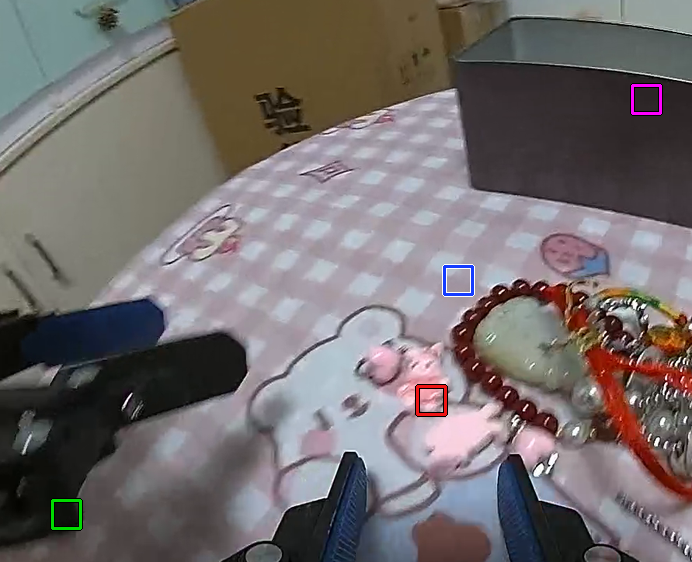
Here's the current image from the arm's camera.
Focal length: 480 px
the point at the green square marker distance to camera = 6.9 centimeters
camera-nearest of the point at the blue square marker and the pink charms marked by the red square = The pink charms marked by the red square
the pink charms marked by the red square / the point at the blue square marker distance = 5.6 centimeters
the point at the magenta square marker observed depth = 14.8 centimeters
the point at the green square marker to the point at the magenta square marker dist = 21.3 centimeters
